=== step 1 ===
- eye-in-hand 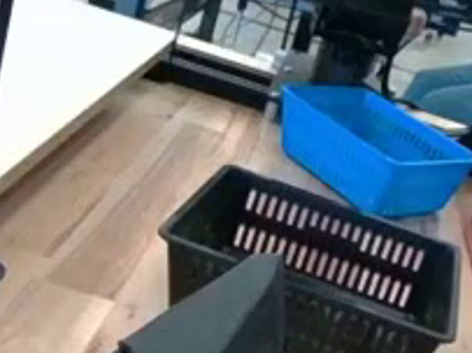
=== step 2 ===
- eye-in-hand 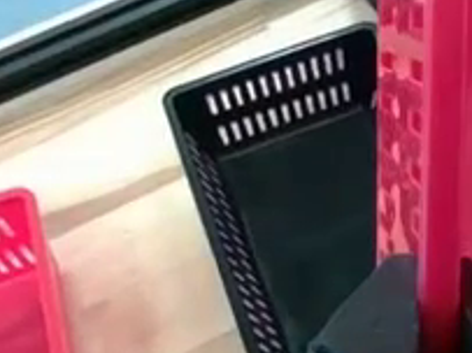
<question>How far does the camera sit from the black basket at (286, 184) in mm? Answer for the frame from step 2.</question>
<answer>404 mm</answer>
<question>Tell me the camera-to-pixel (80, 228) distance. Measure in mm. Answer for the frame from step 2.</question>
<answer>417 mm</answer>
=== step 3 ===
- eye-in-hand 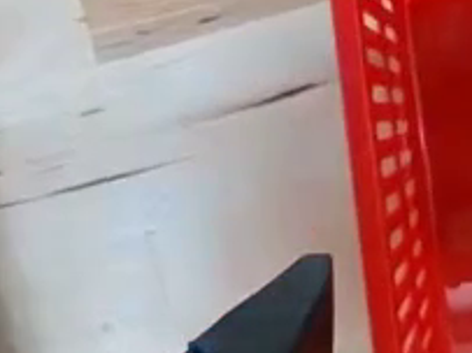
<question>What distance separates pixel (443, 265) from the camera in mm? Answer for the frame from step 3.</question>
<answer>186 mm</answer>
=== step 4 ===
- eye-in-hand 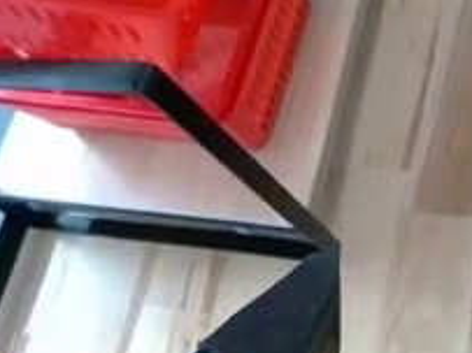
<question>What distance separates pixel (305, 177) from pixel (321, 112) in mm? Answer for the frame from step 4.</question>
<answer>35 mm</answer>
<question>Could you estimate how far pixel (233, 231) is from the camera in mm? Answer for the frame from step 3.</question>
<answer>200 mm</answer>
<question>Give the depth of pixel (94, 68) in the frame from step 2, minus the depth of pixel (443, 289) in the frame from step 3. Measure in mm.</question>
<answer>280 mm</answer>
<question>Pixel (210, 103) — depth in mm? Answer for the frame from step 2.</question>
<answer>391 mm</answer>
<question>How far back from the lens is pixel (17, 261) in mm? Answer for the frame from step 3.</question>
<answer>213 mm</answer>
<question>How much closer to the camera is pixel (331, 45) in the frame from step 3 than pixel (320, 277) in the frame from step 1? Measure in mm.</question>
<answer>295 mm</answer>
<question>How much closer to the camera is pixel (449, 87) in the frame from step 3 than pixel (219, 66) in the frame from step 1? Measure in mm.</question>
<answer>635 mm</answer>
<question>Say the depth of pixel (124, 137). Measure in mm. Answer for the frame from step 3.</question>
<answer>204 mm</answer>
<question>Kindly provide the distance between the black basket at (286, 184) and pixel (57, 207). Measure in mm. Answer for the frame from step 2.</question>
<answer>124 mm</answer>
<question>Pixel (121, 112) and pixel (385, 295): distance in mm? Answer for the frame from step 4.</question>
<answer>152 mm</answer>
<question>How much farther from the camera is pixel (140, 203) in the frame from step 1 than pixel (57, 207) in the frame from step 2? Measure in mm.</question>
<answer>112 mm</answer>
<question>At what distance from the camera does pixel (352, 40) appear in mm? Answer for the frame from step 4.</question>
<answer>385 mm</answer>
